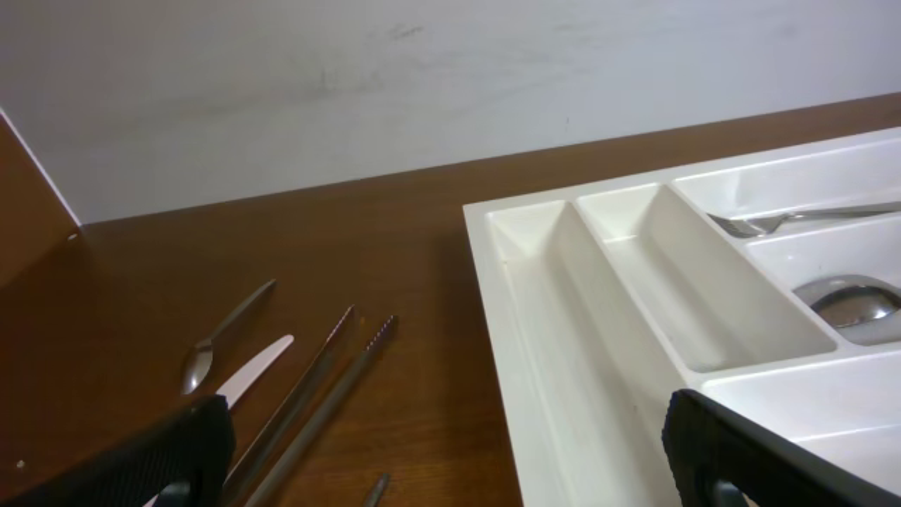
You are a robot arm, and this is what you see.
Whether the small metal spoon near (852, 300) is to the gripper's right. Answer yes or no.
Yes.
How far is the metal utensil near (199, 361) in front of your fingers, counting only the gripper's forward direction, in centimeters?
21.4
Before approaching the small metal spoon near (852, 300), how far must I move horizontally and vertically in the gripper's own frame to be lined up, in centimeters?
26.9 right; 8.9 down
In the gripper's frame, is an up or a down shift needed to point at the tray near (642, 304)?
down
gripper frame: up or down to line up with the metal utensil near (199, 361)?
down
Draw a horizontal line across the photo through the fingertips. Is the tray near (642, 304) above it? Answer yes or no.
Yes.
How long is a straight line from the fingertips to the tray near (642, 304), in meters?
0.215
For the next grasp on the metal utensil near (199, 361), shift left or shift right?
left
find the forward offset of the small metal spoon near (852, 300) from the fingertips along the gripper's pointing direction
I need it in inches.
7.4
